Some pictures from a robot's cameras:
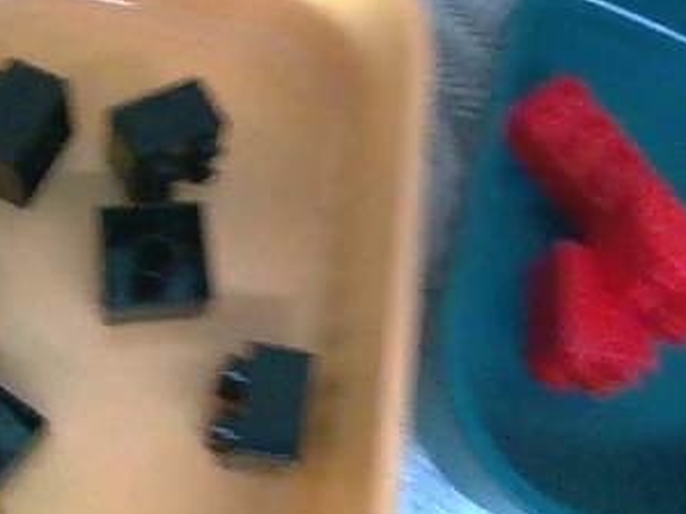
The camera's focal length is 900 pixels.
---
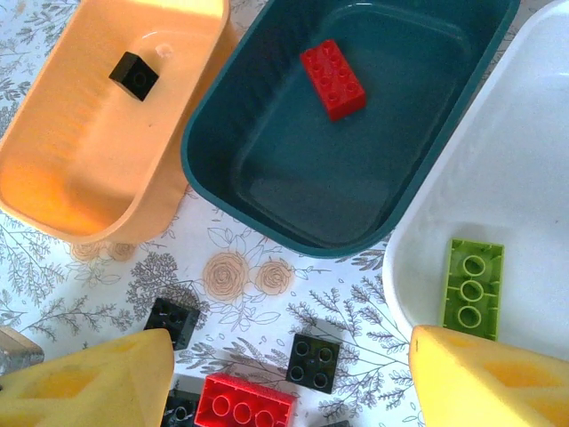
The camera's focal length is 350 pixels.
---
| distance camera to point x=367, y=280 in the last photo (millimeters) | 255 |
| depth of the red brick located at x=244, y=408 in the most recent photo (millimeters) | 233 |
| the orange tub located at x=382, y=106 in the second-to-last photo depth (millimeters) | 285 |
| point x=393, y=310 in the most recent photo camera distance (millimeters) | 186 |
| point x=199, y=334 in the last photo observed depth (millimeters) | 276 |
